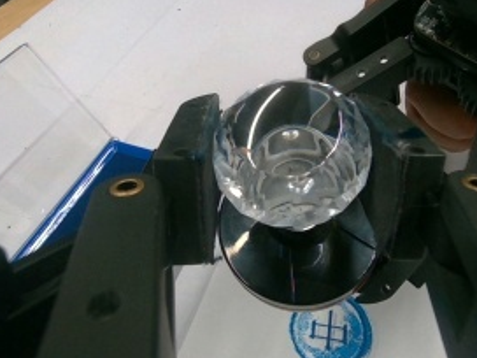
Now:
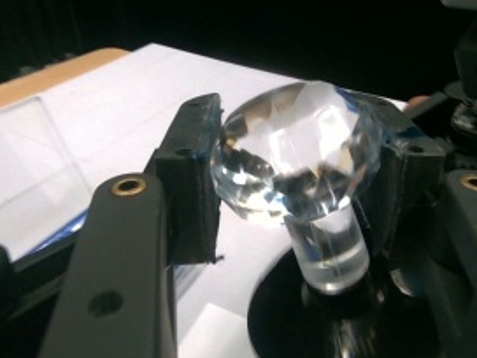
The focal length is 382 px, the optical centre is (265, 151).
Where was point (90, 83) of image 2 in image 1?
[66, 9]
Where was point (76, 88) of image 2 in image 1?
[53, 18]
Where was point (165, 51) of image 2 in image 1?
out of view
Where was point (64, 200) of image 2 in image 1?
[80, 140]
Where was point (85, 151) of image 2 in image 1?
[84, 86]
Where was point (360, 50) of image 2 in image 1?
out of view
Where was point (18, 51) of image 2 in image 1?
out of view
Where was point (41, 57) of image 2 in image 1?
out of view
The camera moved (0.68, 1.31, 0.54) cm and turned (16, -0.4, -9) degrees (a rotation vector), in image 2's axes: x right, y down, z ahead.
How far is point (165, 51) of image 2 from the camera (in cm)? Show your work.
Match in image 1: out of view, so can't triangulate
Estimated depth ≈ 58.1 cm
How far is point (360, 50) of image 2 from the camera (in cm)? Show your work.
Match in image 1: out of view, so can't triangulate
Estimated depth ≈ 77.8 cm
